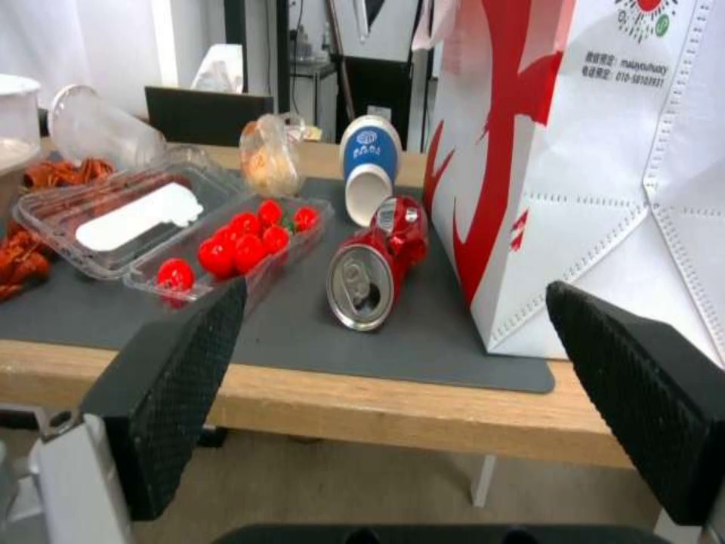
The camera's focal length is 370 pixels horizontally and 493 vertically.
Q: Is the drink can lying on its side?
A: Yes, the can is lying on its side.
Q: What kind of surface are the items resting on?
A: A wooden table with a dark grey mat
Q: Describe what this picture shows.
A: Between two black gripper fingers, a cluttered table holds food containers, small red fruits or tomatoes, cups, a drink can and a large white and red bag.
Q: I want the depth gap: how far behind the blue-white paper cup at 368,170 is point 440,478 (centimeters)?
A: By about 69.5cm.
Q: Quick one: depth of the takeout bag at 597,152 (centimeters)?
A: Somewhere near 23.0cm.
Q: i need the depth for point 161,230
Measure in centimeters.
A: It's about 37.4cm away.
